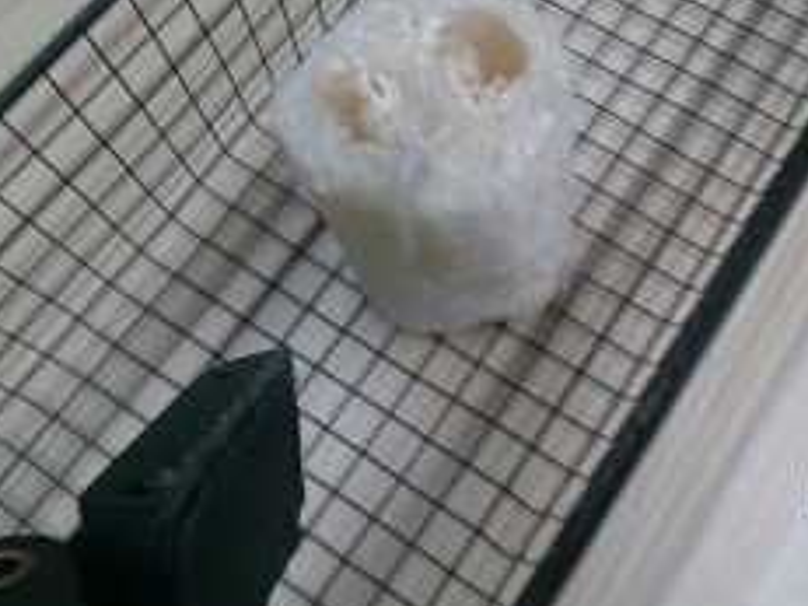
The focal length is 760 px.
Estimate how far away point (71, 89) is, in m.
0.243
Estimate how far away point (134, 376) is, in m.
0.214
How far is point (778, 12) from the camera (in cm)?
25.5
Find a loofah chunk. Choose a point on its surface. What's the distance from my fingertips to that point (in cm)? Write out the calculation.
Where the fingertips would meet: pixel (562, 394), depth ≈ 11.2 cm
Loofah chunk: pixel (438, 148), depth ≈ 14.0 cm
Ahead = object depth - fingertip depth = 14.0 - 11.2 = 2.8 cm
Right of the fingertips ≈ -2.0 cm
Down from the fingertips ≈ -4.4 cm
Distance = sqrt(ahead^2 + right^2 + down^2) = sqrt(2.8^2 + (-2.0)^2 + (-4.4)^2) = 5.6 cm
